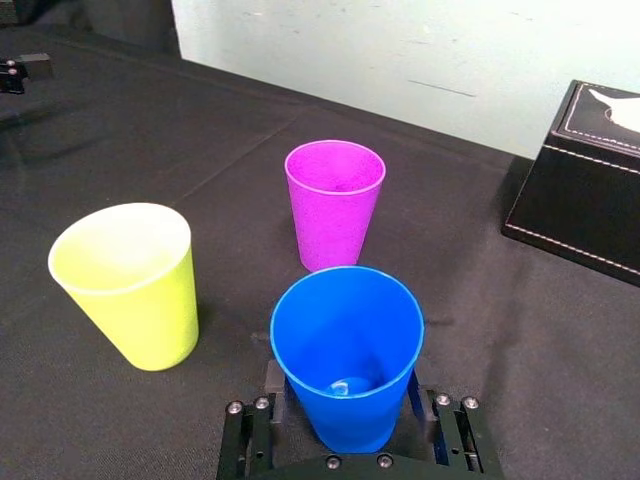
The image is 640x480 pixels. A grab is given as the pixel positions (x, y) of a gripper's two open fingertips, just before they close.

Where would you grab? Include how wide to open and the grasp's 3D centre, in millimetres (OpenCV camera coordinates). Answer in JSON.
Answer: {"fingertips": [[49, 316], [215, 253]], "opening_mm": 85, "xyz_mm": [-97, 19, 206]}

